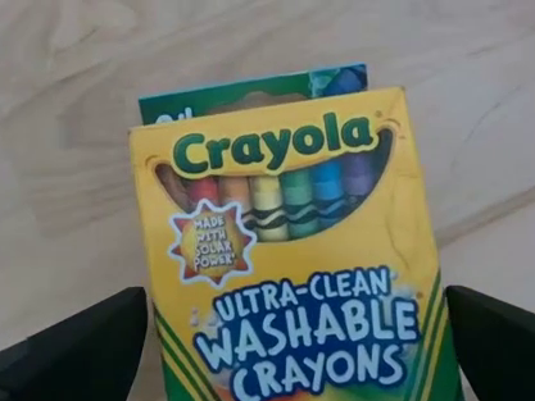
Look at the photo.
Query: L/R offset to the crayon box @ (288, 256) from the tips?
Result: 0.3 centimetres left
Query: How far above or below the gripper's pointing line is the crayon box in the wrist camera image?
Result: 1.7 centimetres up
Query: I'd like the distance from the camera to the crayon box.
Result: 9.8 centimetres
